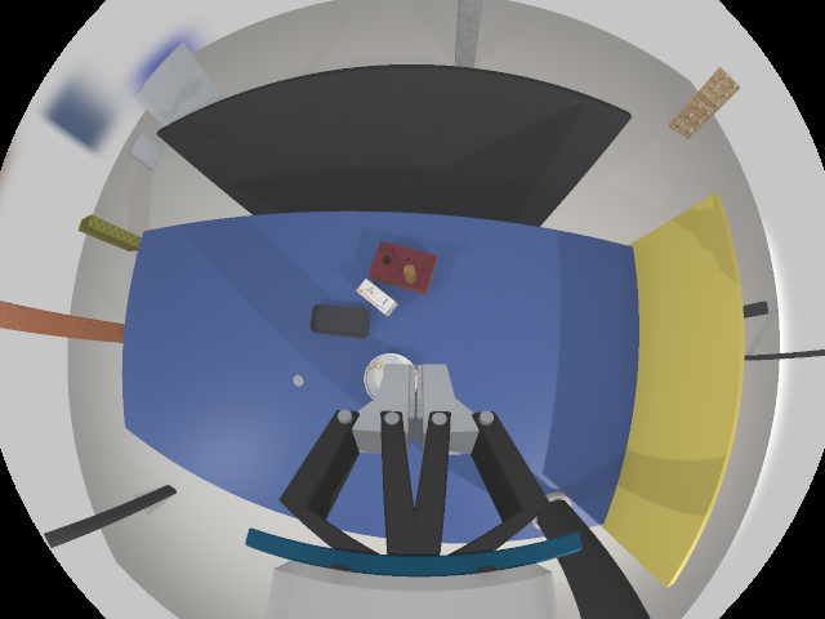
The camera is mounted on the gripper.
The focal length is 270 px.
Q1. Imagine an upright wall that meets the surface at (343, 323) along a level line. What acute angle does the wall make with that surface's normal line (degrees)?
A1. 0°.

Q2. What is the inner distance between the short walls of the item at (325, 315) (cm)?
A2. 10.4 cm.

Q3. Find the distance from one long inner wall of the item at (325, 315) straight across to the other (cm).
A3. 4.7 cm.

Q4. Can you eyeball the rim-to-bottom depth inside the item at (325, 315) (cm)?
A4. 0.8 cm.

